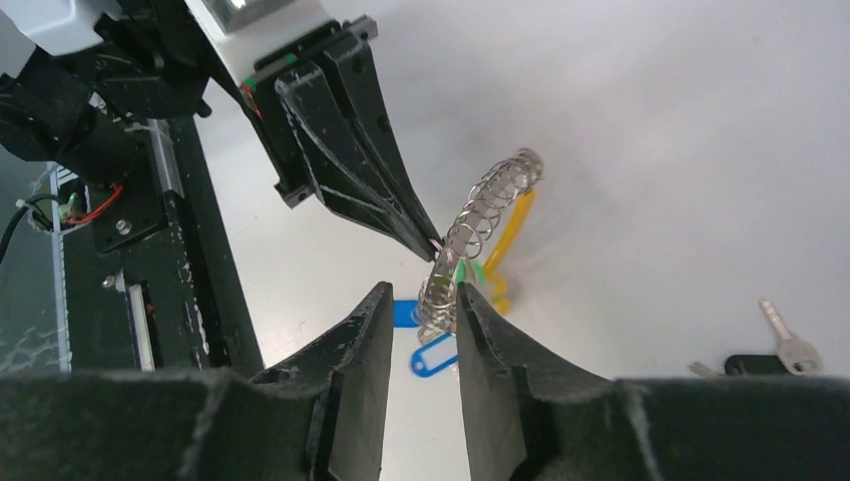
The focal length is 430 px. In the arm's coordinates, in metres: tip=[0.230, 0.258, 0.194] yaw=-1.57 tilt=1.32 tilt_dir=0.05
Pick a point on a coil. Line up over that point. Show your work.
Coil: at (508, 180)
Where the gripper would land: (471, 366)
Error right in the picture ~ 0.035 m
Error up in the picture ~ 0.091 m
Picture right, in the arm's axes = (cos(yaw), sin(yaw)) = (cos(-1.57), sin(-1.57)) = (0.001, -1.000)
Picture up, in the arm's axes = (-sin(yaw), cos(yaw)) = (1.000, 0.001)
Move = error right * picture right + error up * picture up = 0.035 * (0.001, -1.000) + 0.091 * (1.000, 0.001) = (0.091, -0.035) m
Target = tip + move = (0.230, 0.258) + (0.091, -0.035) = (0.321, 0.223) m
Distance to move = sqrt(0.091**2 + (-0.035)**2) = 0.097 m
Already lined up (within 0.02 m)? 0.097 >= 0.02, so no
